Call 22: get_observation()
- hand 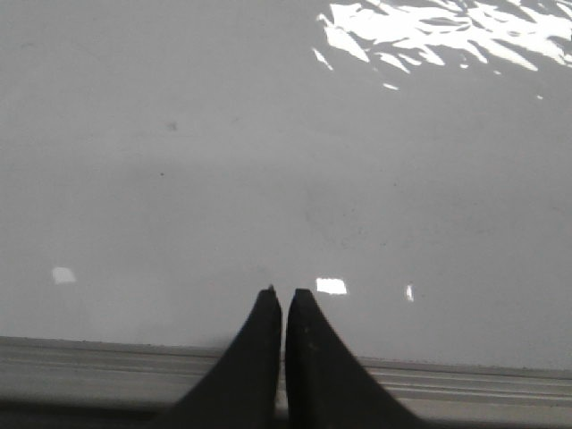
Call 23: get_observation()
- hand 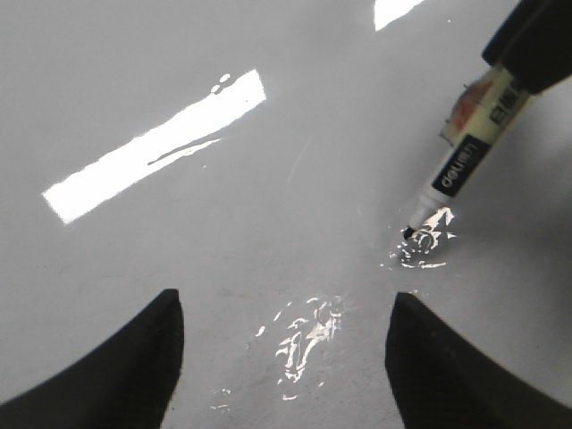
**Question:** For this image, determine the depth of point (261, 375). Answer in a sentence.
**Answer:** Point (261, 375) lies at roughly 7.7 inches from the camera.

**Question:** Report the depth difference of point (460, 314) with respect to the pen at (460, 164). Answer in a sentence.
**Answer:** The camera's distance to point (460, 314) is greater than its distance to the pen at (460, 164) by 1.3 inches.

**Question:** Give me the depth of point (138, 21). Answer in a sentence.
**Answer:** The camera sees point (138, 21) at a depth of 9.6 inches.

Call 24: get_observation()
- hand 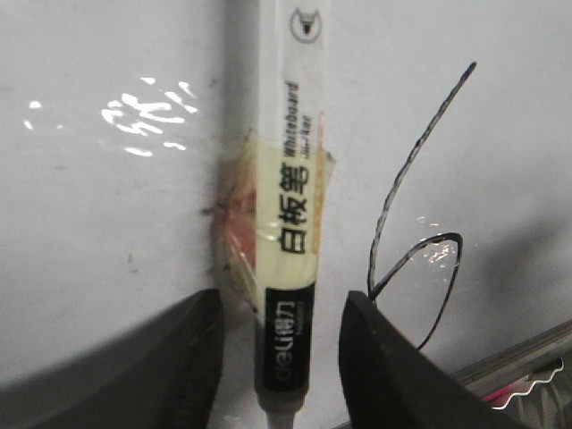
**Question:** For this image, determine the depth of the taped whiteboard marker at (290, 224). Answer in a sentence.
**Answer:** Along the camera's viewing axis, the taped whiteboard marker at (290, 224) is 4.0 inches out.

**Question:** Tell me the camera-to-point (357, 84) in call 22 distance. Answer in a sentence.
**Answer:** The distance from the camera to point (357, 84) in call 22 is 6.6 inches.

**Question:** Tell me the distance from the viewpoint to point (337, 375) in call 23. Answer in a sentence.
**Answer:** The distance between the lens and point (337, 375) in call 23 is 8.0 inches.

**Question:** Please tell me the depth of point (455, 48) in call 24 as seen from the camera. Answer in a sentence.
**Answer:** Measured from the camera, point (455, 48) in call 24 is 6.0 inches away.

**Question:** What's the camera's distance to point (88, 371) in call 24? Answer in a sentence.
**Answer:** The camera is separated from point (88, 371) in call 24 by 4.3 inches.

